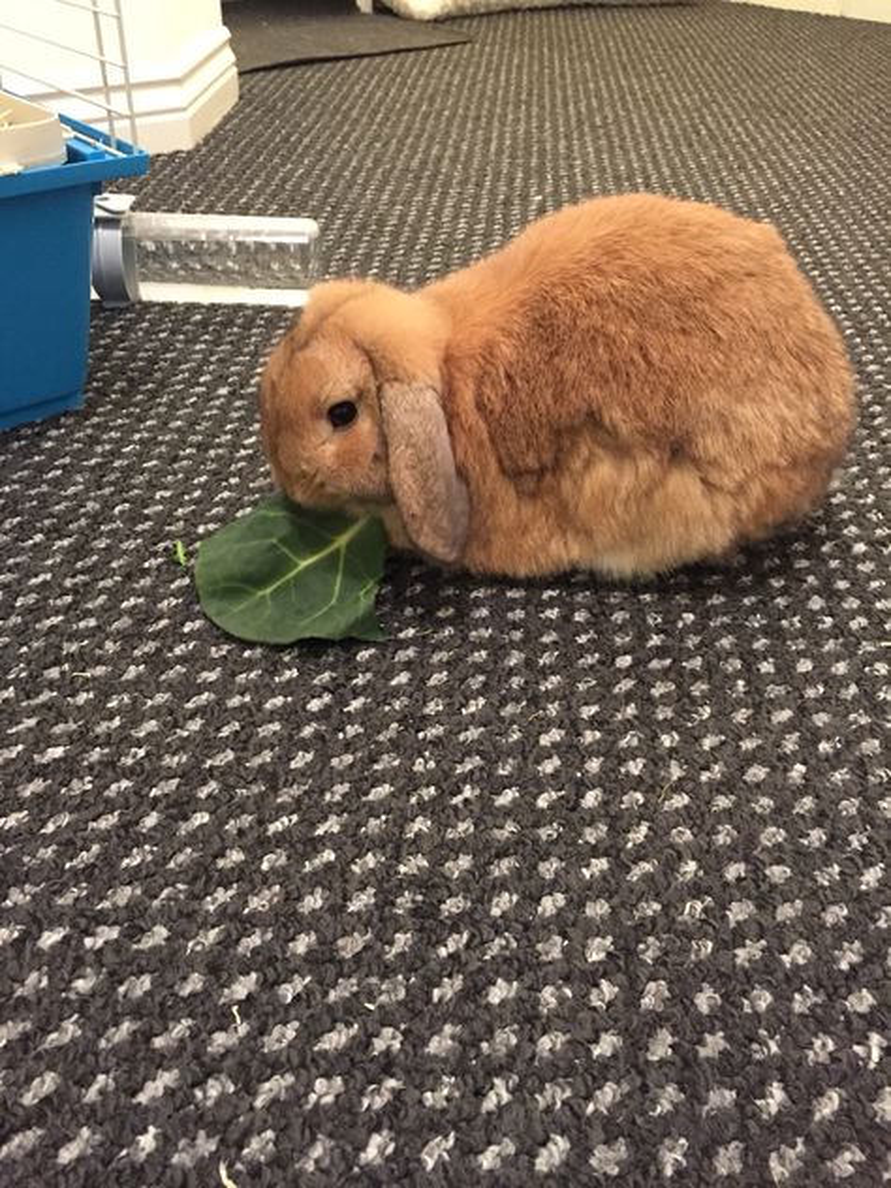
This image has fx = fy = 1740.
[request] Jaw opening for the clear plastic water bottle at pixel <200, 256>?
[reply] I'd estimate 0.06 metres.
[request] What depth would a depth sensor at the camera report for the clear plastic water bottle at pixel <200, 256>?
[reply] Somewhere near 1.21 metres.
